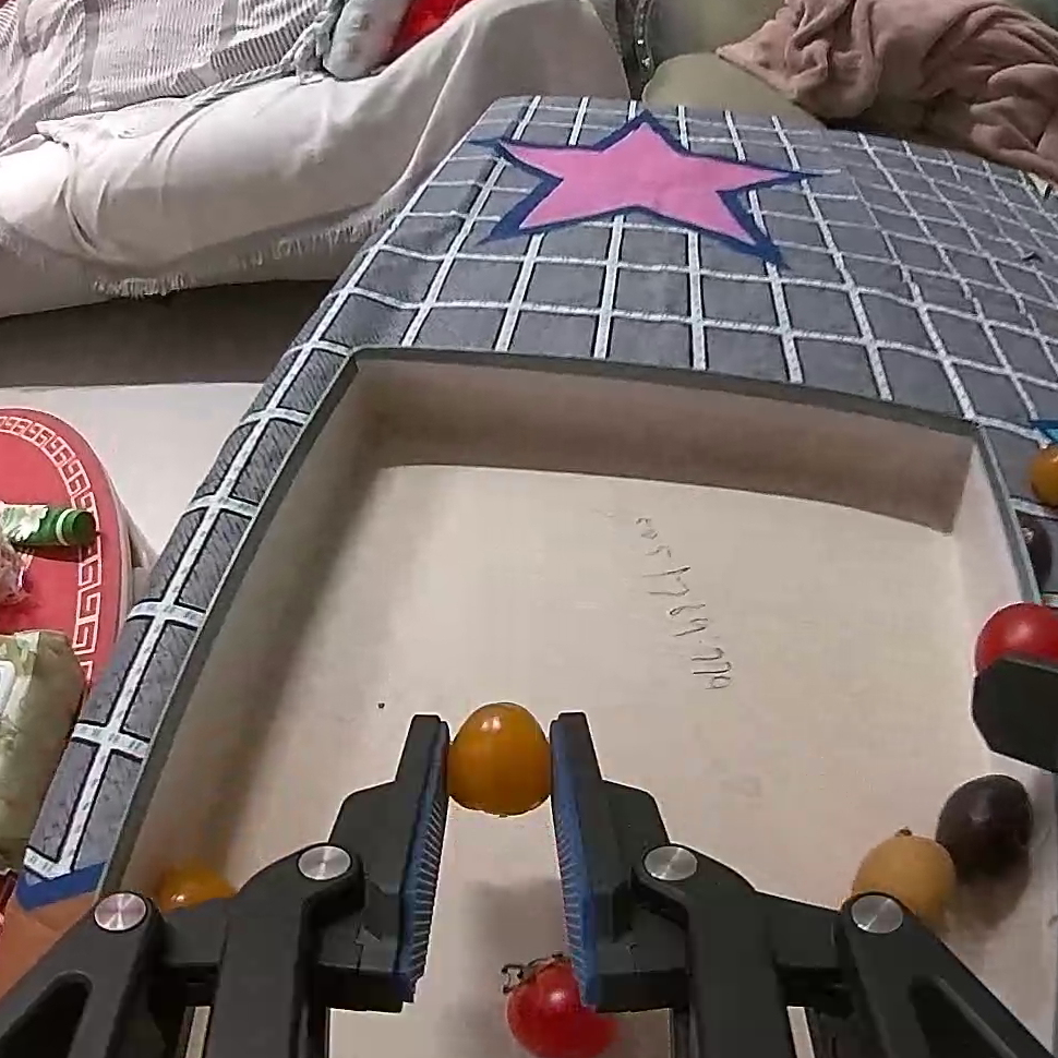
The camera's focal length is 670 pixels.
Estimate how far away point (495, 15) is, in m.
0.624
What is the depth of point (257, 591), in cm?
16.8
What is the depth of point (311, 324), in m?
0.271
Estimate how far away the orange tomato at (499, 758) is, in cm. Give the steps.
Real size ≈ 2.1 cm
Opposite edges: (499, 702), (499, 817)
Size in the image = 817 - 702 = 115 px
Distance = focal length · real size / size in the image = 670 · 2.1 / 115 = 12.2 cm
